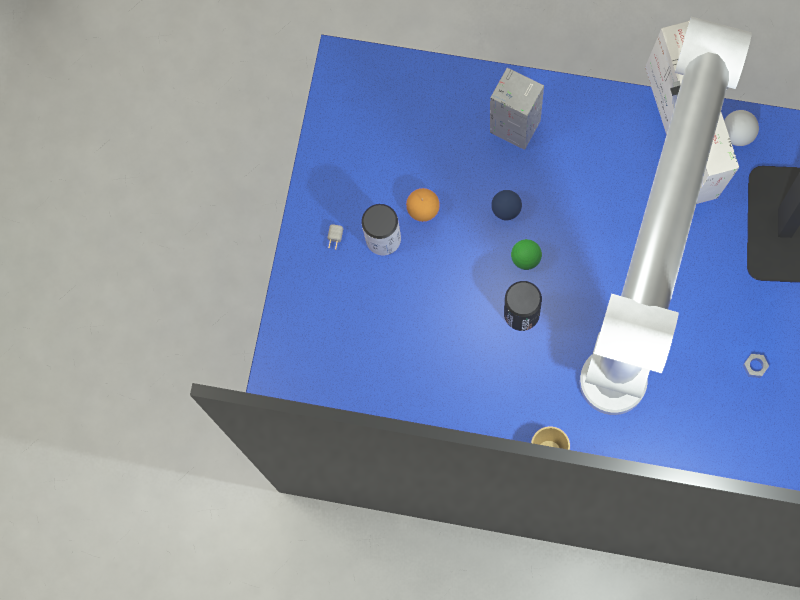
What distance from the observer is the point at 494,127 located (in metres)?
3.16

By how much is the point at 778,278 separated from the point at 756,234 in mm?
91

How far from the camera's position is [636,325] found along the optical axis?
240.3cm

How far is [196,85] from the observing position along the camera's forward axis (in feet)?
13.39

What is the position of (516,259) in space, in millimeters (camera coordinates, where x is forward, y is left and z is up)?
(3098, -213, 74)

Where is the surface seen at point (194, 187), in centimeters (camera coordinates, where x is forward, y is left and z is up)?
(402.1, 48.8, 26.7)

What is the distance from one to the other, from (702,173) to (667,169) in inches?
2.29

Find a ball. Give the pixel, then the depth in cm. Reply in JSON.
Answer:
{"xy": [526, 254], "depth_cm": 308.8}

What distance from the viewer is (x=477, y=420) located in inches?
121.12

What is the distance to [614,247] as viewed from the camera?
314.1 centimetres

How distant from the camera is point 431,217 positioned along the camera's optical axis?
3.14m

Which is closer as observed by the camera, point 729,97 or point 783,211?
point 783,211

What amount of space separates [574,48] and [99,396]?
1392mm

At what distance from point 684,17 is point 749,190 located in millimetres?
1035

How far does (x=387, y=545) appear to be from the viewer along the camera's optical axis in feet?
12.47

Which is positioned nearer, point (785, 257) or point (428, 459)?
point (428, 459)

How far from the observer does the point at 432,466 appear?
294.0 centimetres
